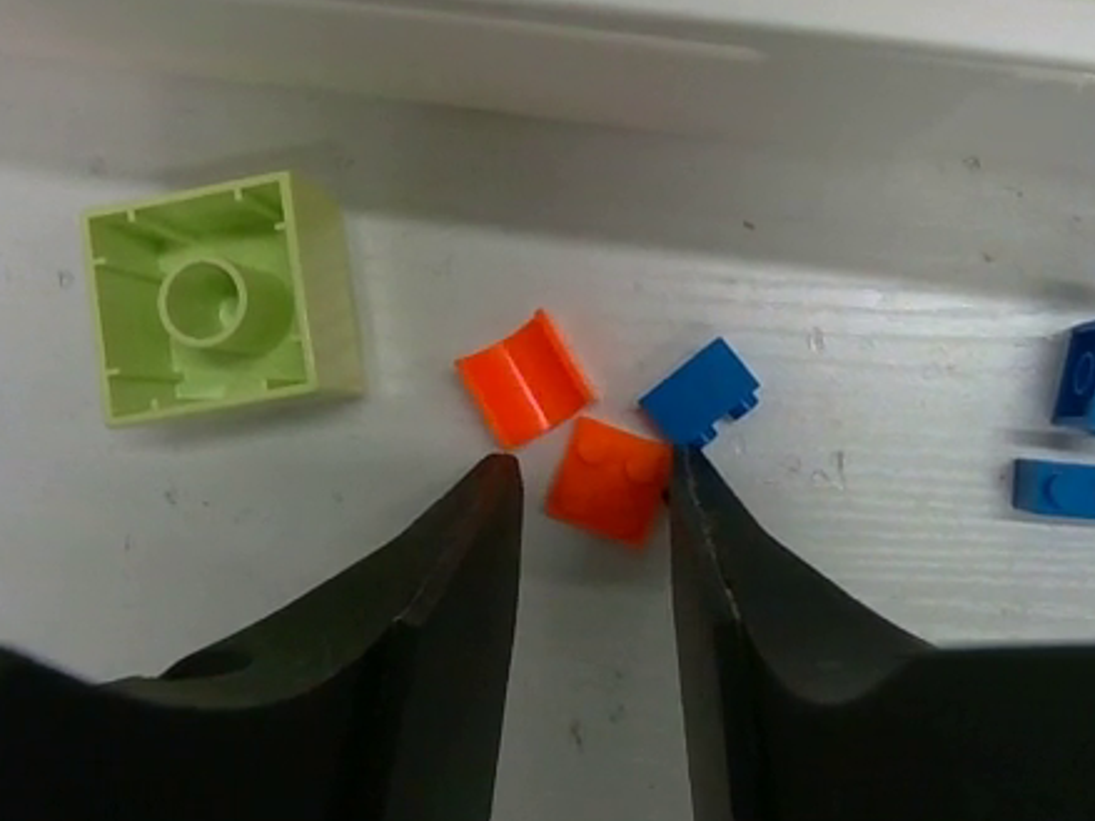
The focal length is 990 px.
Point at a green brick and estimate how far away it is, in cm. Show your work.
Pixel: (220, 283)
Edge pixels: (92, 313), (349, 280)
Apparent size = sqrt((349 - 92)^2 + (313 - 280)^2) = 259 px
Real size: about 3.6 cm
Distance = focal length * real size / apparent size = 990 * 3.6 / 259 = 13.8 cm
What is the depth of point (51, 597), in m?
0.159
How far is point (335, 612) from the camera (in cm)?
8.6
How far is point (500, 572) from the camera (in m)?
0.119
